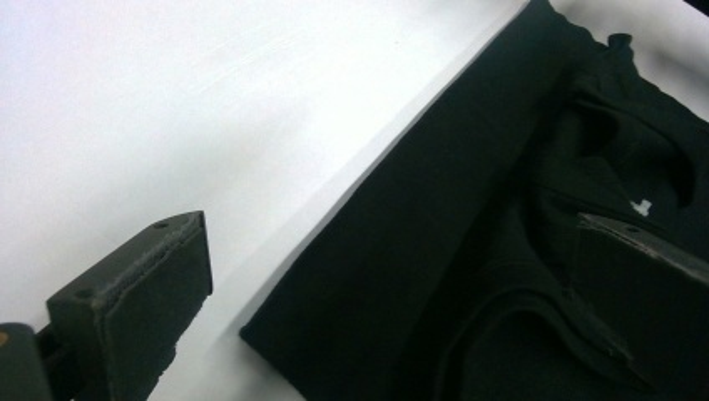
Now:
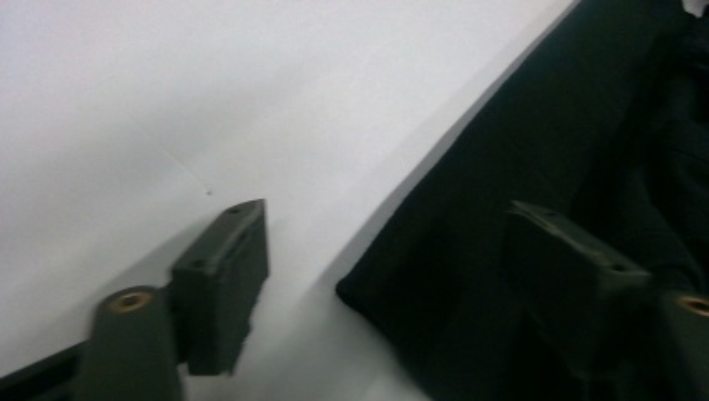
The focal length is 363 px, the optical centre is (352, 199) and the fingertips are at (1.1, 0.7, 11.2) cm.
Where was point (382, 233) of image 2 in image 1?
[279, 284]
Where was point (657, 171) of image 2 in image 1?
[528, 205]
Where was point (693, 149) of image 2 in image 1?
[555, 184]
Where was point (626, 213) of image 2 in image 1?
[498, 245]
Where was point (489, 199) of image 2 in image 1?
[384, 241]
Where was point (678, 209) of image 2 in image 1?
[544, 237]
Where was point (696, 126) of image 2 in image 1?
[561, 163]
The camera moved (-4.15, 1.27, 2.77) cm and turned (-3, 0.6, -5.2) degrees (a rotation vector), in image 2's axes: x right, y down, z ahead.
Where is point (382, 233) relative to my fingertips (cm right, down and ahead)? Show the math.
Match in image 1: (279, 284)
Lens distortion: small
Corrected for the turn = (279, 284) rotated by (3, -0.6, 5.2) degrees = (269, 257)
Disparity in x = 269 - 382 = -113 px
Pixels from centre = 269 - 352 = -83 px
Depth = (focal length * move right - pixels from centre * move ahead) / disparity = (363 * (-4.15) - (-83) * 2.77) / (-113) = (-1506.45 - (-229.91)) / (-113) = -1276.54 / (-113) = 11.3 cm
Right of the camera = (x - centre x) * depth / focal length = (382 - 352) * 11.3 / 363 = 0.9 cm
Down from the camera = (y - centre y) * depth / focal length = (233 - 199) * 11.3 / 363 = 1.1 cm
Offset = (right, down, depth) - fingertips = (0.9, 1.1, 11.3) - (1.1, 0.7, 11.2) = (-0.2, 0.4, 0.1) cm
If I closed now, would that point be between the fingertips? yes
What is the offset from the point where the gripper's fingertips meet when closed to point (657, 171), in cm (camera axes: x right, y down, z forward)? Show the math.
Match in image 1: (528, 205)
Lens distortion: small
Corrected for the turn = (528, 205) rotated by (3, -0.6, 5.2) degrees = (523, 202)
Disparity in x = 523 - 657 = -134 px
Pixels from centre = 523 - 352 = 171 px
Depth = (focal length * move right - pixels from centre * move ahead) / disparity = (363 * (-4.15) - 171 * 2.77) / (-134) = (-1506.45 - 473.67) / (-134) = -1980.12 / (-134) = 14.8 cm
Right of the camera ≈ 12.6 cm
Down from the camera ≈ -1.2 cm
Offset = (right, down, depth) - fingertips = (12.6, -1.2, 14.8) - (1.1, 0.7, 11.2) = (11.5, -1.9, 3.6) cm
If I closed now, would that point be between the fingertips? no
